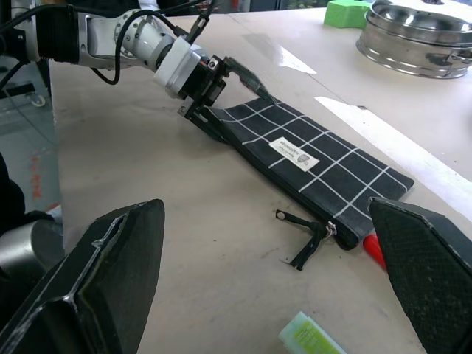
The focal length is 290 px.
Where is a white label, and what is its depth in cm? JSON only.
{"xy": [293, 154], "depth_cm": 30.4}
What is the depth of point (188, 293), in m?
0.20
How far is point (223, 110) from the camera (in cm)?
35.7
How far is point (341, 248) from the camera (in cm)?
23.8
